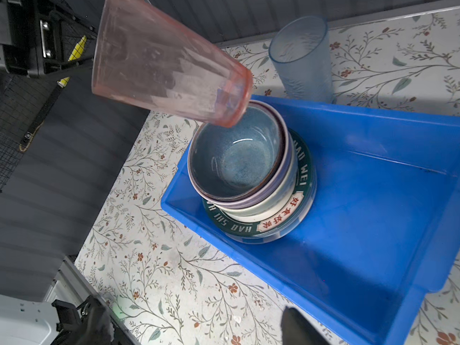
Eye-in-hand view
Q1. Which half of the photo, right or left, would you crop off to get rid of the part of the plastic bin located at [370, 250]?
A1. right

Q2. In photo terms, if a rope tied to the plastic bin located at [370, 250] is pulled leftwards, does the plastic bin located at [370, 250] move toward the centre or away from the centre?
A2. toward the centre

